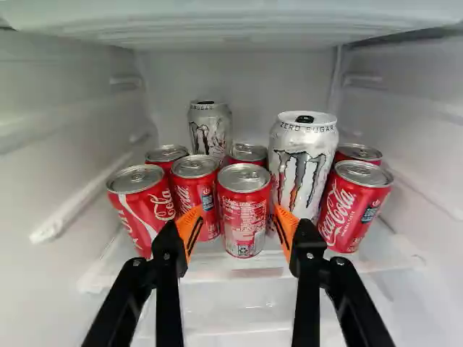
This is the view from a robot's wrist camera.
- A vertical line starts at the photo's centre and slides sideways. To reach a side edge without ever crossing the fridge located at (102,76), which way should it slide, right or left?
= right
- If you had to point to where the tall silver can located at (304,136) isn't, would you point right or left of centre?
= left
